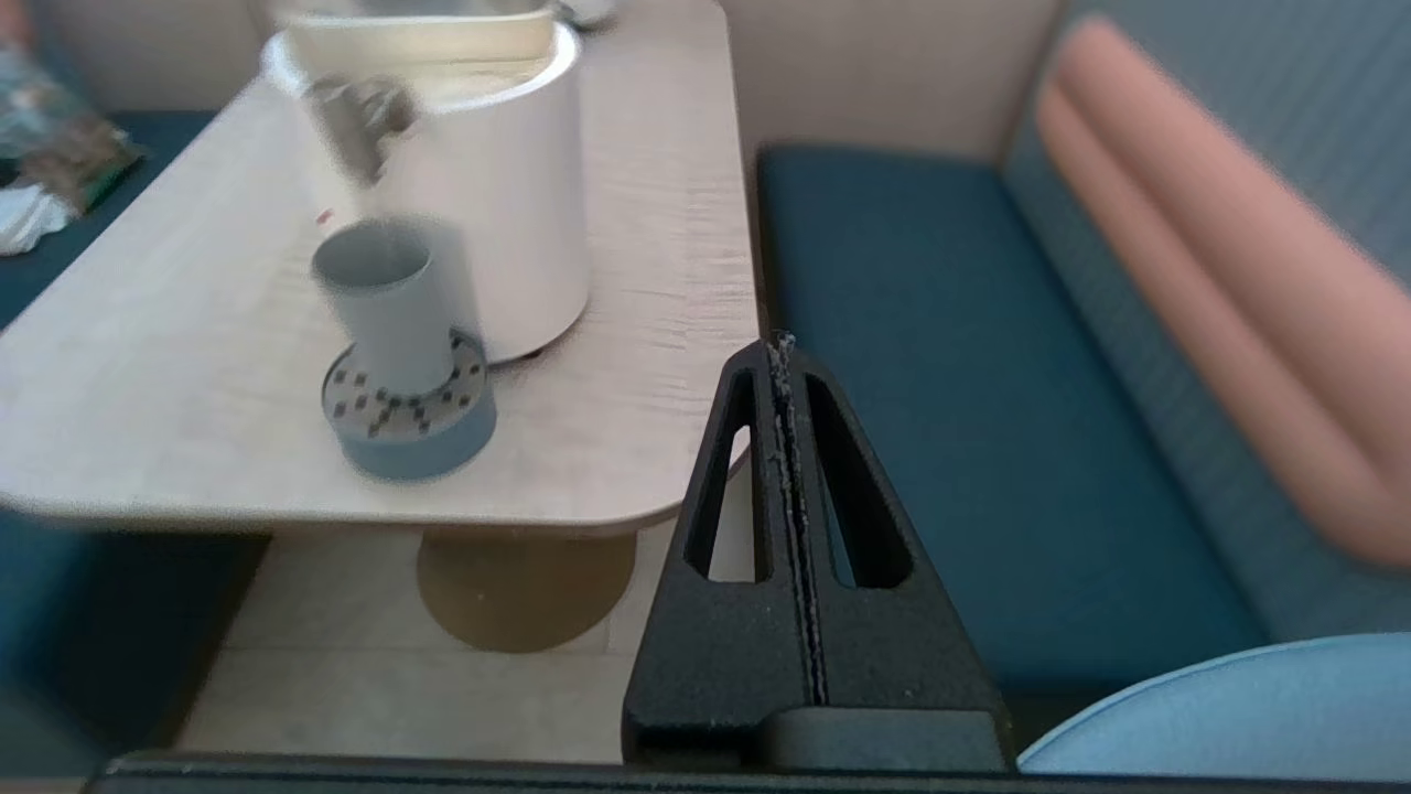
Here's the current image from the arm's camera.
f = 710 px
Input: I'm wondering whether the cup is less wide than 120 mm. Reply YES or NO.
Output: YES.
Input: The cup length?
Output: About 126 mm, I think.
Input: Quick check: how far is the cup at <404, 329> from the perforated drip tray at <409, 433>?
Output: ~78 mm
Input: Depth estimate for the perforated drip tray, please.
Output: The depth is 505 mm.
